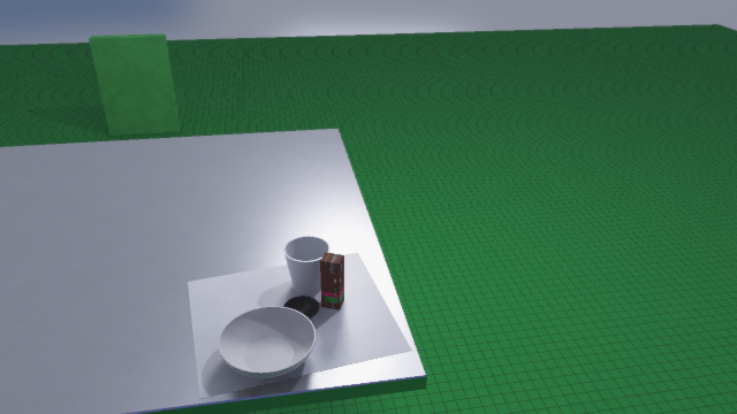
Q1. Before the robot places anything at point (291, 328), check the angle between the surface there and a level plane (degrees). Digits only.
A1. 40

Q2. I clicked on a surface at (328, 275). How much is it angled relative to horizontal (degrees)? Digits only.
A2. 90

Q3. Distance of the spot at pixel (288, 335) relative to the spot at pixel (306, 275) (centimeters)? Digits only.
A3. 11.4

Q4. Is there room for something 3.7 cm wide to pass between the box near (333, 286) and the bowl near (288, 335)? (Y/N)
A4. Y.

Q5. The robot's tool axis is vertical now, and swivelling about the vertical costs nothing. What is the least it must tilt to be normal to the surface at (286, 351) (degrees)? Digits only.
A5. 0

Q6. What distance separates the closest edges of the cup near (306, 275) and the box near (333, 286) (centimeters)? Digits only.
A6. 0.9

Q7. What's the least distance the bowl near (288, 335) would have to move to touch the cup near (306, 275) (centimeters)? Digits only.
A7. 7.8

